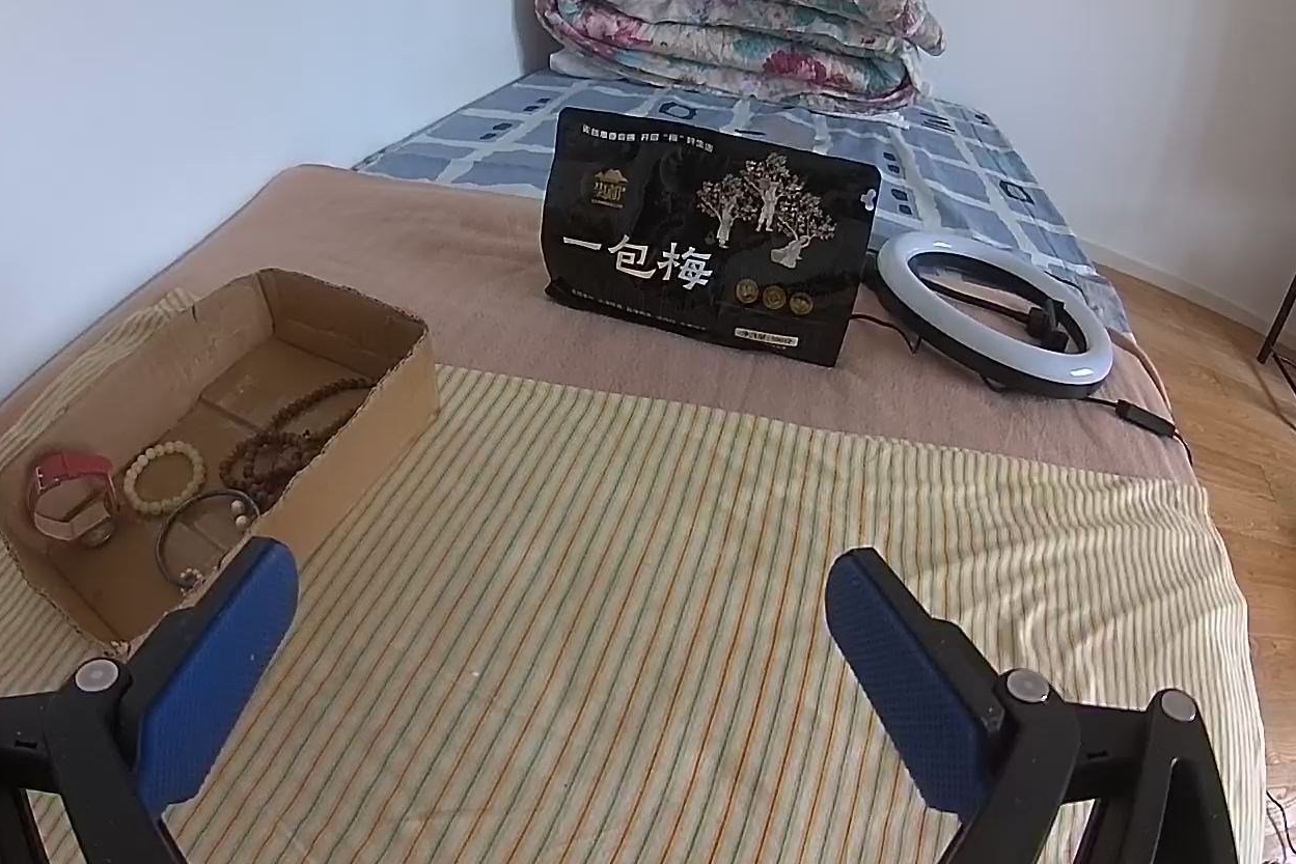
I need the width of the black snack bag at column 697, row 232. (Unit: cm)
approx. 14.6 centimetres
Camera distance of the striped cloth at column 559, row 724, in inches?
approx. 9.6 inches
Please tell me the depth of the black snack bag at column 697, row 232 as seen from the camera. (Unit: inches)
approx. 17.3 inches
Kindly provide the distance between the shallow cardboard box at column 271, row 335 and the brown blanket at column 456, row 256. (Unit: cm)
approx. 18.4 centimetres
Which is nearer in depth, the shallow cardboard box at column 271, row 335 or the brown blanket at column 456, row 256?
the shallow cardboard box
